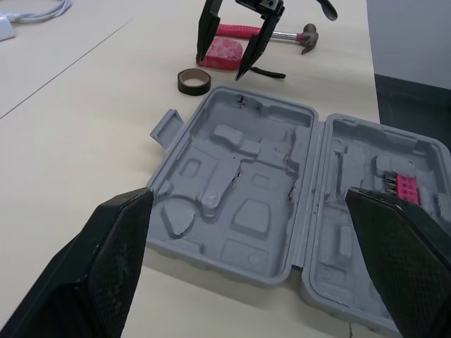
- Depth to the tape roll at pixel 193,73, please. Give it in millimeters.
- about 358 mm
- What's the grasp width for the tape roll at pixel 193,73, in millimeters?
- about 40 mm
